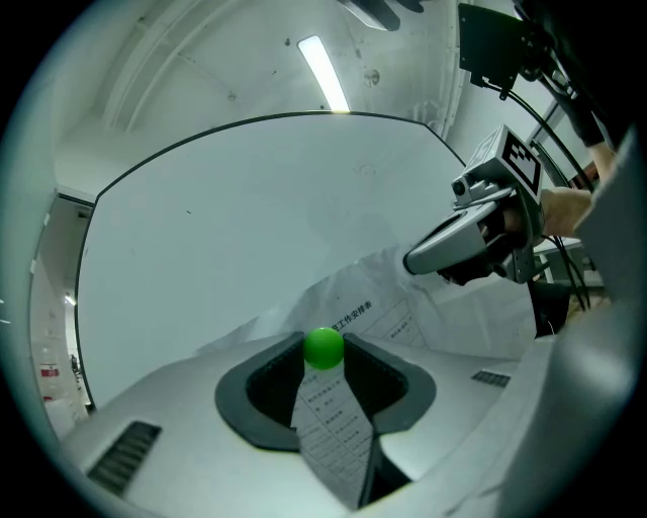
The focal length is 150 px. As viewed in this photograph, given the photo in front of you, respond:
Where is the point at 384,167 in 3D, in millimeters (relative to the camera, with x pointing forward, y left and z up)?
(277, -127, 189)

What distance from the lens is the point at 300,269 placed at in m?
0.19

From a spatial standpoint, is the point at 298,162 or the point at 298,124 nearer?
the point at 298,162

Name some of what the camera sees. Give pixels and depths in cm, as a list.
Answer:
- sheet [405,314]: 18.4 cm
- green magnet [325,348]: 11.1 cm

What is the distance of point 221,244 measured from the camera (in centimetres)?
18.7

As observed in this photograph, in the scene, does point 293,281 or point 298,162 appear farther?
point 298,162

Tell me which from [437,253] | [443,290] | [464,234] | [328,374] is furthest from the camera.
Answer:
[443,290]

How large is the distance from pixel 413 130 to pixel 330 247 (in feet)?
1.78

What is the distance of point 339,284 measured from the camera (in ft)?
0.62

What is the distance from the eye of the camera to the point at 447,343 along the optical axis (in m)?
0.18

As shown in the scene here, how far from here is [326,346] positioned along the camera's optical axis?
0.11 meters

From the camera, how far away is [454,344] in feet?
0.57

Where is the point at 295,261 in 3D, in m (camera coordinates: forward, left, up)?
(0.192, 0.036, -0.004)

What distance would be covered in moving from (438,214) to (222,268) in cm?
37.9

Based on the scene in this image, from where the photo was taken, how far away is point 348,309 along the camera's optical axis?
0.18 metres

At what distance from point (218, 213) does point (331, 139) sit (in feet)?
0.91

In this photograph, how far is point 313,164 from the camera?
0.25 metres

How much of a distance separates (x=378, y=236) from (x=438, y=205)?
0.587 feet
